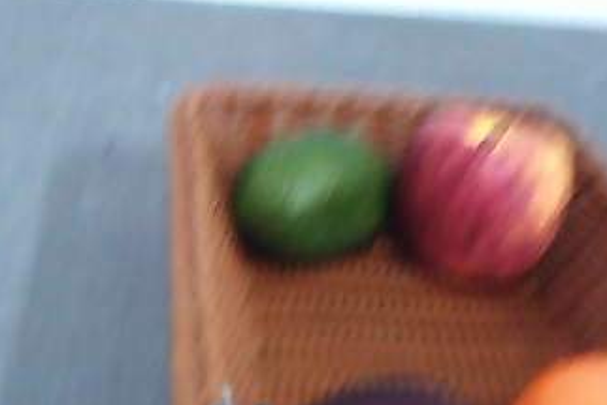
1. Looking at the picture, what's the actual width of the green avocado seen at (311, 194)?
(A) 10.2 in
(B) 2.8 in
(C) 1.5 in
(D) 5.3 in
B
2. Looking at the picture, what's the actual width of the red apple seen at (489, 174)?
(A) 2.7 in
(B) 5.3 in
A
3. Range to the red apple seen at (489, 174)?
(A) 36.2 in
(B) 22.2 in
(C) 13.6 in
C
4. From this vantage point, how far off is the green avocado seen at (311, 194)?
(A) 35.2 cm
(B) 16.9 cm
A
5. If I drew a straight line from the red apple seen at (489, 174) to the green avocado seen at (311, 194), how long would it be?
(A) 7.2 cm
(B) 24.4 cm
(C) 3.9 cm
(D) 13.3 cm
A
